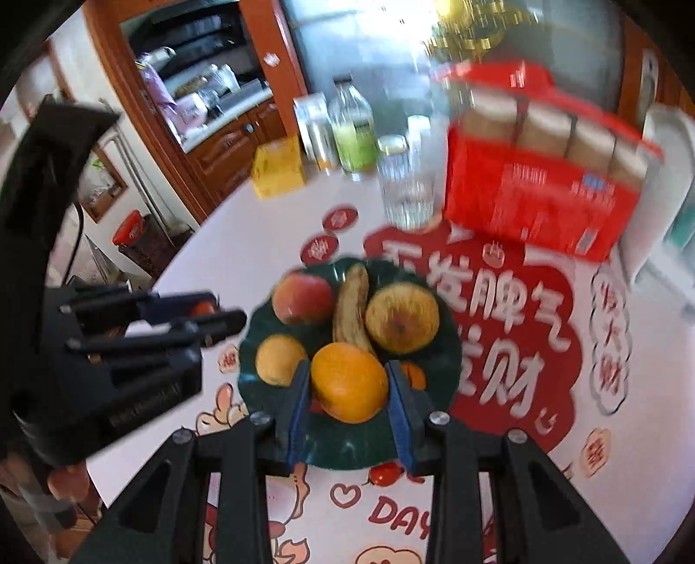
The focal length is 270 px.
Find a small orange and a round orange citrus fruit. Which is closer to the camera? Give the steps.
Small orange: at (416, 375), depth ≈ 22.7 cm
Round orange citrus fruit: at (348, 380), depth ≈ 9.8 cm
Depths: 9.8 < 22.7
Closer: round orange citrus fruit
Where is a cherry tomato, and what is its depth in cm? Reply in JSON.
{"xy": [385, 474], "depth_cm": 19.7}
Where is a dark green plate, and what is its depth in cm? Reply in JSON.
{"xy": [336, 445], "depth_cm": 22.5}
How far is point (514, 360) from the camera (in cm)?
24.5
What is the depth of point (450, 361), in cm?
24.1
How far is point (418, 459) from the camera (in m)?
0.066
